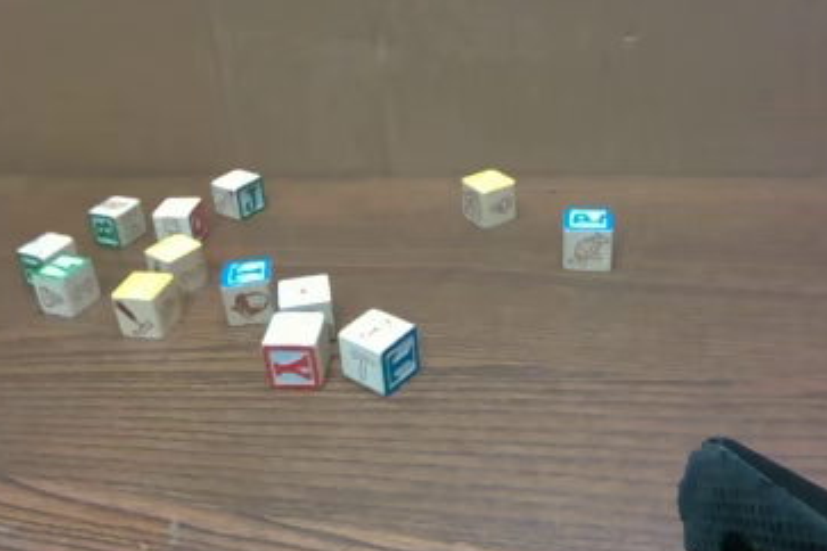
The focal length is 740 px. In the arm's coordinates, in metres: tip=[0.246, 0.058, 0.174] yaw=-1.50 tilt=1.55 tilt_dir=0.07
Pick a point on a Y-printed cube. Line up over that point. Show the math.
Y-printed cube: at (379, 338)
Spot straight below the gripper: below the image
Error right in the image ≈ 0.005 m
Error up in the image ≈ 0.245 m
Image right, in the arm's axes = (cos(yaw), sin(yaw)) = (cos(-1.50), sin(-1.50)) = (0.071, -0.997)
Image up, in the arm's axes = (-sin(yaw), cos(yaw)) = (0.997, 0.071)
Move = error right × image right + error up × image up = 0.005 × (0.071, -0.997) + 0.245 × (0.997, 0.071) = (0.245, 0.012) m
New position = tip + move = (0.246, 0.058) + (0.245, 0.012) = (0.491, 0.070) m
Distance to move = √(0.245² + 0.012²) = 0.245 m
Lined up already (within 0.02 m)? 0.245 ≥ 0.02, so no
